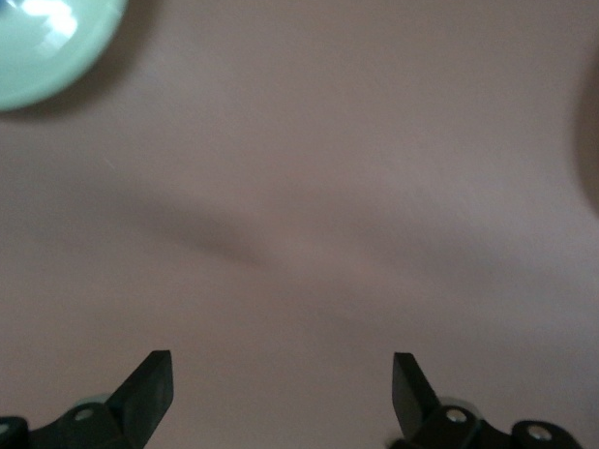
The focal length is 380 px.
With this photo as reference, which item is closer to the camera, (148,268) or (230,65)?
(230,65)

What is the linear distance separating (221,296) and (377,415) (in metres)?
0.165

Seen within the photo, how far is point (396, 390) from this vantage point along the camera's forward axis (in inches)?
5.62

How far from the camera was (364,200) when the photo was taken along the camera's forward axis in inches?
10.59

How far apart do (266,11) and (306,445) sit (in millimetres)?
331

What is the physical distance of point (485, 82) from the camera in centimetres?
25.6

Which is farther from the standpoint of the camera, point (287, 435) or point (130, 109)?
point (287, 435)

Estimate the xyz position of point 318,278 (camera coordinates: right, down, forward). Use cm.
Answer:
(1.5, 4.0, 28.0)

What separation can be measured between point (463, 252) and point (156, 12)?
0.878ft

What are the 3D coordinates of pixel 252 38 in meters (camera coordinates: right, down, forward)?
(-0.031, -0.121, 0.246)

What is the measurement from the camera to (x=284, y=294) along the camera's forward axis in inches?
11.09

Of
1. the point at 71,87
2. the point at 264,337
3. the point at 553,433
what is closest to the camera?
the point at 553,433

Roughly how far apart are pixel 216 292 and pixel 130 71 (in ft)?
0.530

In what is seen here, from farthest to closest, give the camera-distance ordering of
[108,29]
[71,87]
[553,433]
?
[71,87], [108,29], [553,433]

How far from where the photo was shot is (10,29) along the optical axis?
0.772 feet

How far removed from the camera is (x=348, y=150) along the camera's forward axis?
26.1 cm

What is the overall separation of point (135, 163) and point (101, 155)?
2.3 cm

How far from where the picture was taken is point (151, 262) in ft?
0.893

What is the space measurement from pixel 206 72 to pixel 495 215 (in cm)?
22.8

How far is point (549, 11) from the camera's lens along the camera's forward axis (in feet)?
0.814

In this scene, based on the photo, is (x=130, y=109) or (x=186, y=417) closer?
(x=130, y=109)

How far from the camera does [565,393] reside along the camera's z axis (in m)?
0.309

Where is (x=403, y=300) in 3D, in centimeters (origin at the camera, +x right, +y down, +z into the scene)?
(8.0, 5.9, 28.6)
